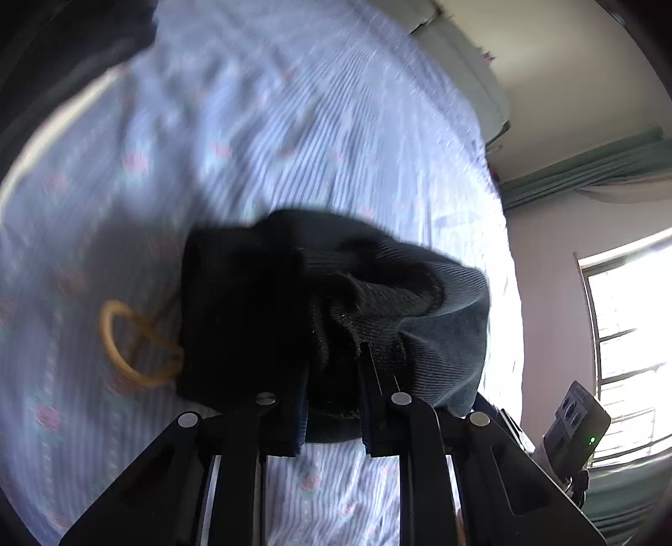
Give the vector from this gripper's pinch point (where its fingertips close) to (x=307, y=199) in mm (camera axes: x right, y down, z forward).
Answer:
(-23, -109, 82)

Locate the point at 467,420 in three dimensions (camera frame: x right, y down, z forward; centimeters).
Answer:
(4.1, 4.2, 6.4)

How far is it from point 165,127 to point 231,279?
142 millimetres

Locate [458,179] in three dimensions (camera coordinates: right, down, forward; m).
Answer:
(0.308, -0.262, 0.545)

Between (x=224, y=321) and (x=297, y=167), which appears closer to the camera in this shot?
(x=224, y=321)

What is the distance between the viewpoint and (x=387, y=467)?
8.54 inches

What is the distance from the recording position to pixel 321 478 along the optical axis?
171 millimetres

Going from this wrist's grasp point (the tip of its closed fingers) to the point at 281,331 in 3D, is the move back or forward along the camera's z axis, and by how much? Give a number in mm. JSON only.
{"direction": "back", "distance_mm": 26}

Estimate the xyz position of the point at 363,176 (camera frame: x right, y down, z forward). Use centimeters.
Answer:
(3.5, -12.4, 27.4)

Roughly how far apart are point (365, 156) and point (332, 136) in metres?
0.052

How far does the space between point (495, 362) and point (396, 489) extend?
383mm

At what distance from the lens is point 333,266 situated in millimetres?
108

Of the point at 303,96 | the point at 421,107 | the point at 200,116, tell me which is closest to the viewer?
the point at 200,116

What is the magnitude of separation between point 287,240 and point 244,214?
0.239 feet

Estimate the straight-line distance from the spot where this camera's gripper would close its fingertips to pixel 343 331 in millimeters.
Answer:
34

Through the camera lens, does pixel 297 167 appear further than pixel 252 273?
Yes

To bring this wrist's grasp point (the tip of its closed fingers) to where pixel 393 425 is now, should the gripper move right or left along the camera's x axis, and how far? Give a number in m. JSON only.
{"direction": "right", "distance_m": 0.018}

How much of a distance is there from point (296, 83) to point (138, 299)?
0.291 m

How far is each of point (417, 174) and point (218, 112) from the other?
0.313 m

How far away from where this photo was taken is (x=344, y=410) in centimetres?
10.9

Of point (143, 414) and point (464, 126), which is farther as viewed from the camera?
point (464, 126)

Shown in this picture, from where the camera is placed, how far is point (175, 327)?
13.3cm

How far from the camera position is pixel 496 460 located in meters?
0.046

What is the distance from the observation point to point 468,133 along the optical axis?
0.967 metres

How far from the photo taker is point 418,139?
426mm

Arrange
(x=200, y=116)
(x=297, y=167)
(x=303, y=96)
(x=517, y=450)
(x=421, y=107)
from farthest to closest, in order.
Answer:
1. (x=421, y=107)
2. (x=303, y=96)
3. (x=297, y=167)
4. (x=200, y=116)
5. (x=517, y=450)

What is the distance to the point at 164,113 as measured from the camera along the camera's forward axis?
0.436ft
